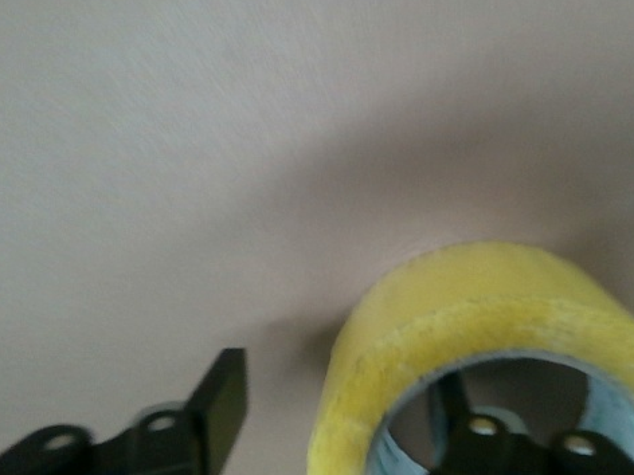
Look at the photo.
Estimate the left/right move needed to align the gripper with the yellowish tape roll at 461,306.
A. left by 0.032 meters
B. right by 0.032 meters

B. right by 0.032 meters

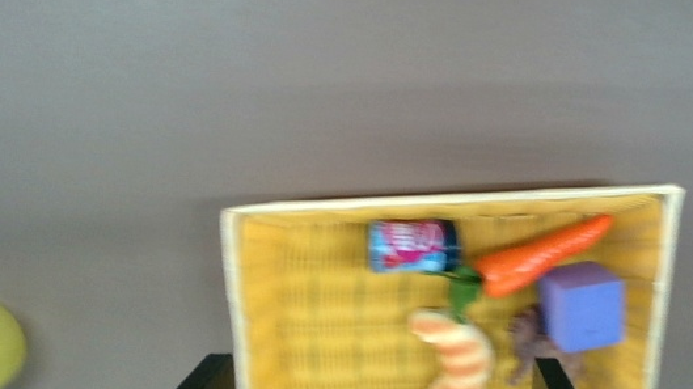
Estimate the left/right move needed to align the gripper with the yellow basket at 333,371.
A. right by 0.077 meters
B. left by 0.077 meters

B. left by 0.077 meters

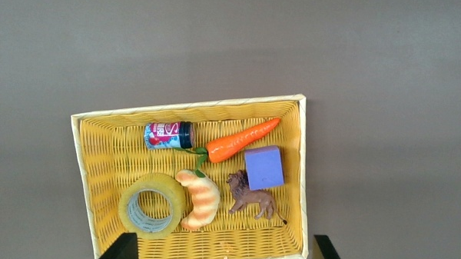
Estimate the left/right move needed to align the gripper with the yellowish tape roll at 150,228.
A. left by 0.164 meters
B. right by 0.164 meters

A. left by 0.164 meters

